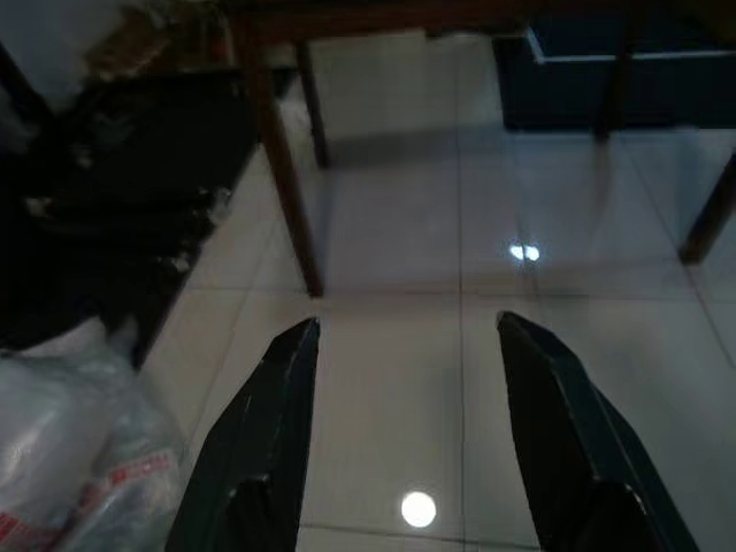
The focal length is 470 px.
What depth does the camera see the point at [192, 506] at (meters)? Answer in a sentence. From where the picture was taken, the point at [192, 506] is about 0.064 m away.
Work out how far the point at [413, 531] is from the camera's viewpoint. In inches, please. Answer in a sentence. Relative to the camera, the point at [413, 531] sits at a depth of 30.8 in.
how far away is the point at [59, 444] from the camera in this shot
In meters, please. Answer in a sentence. The point at [59, 444] is at a depth of 0.730 m.
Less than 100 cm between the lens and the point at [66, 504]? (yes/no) Yes.
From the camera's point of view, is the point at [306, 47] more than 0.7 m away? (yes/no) Yes.
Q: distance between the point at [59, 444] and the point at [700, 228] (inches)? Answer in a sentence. From the point at [59, 444] to the point at [700, 228] it is 52.0 in.
